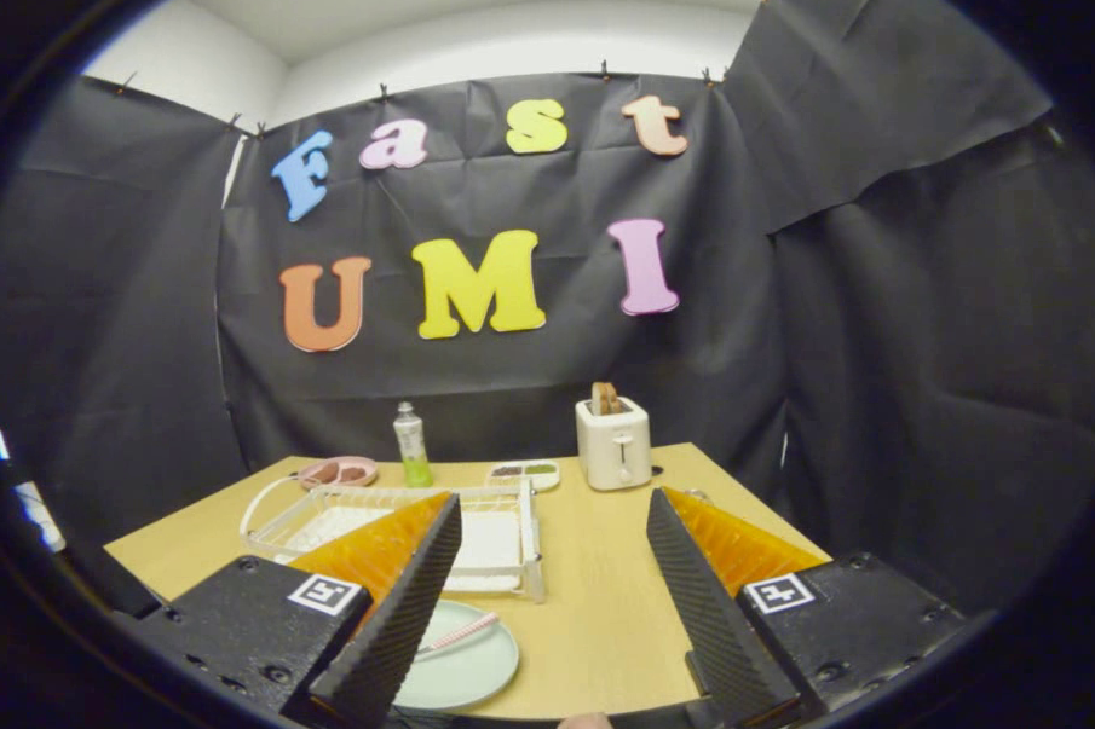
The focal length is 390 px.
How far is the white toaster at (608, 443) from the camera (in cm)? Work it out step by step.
Real size ~ 13.8 cm
Edges: (577, 446), (648, 440)
Apparent size = sqrt((648 - 577)**2 + (446 - 440)**2) = 71 px
Depth = focal length * real size / apparent size = 390 * 13.8 / 71 = 75.8 cm
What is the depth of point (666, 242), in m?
1.056
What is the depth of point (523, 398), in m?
1.045
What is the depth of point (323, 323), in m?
1.012
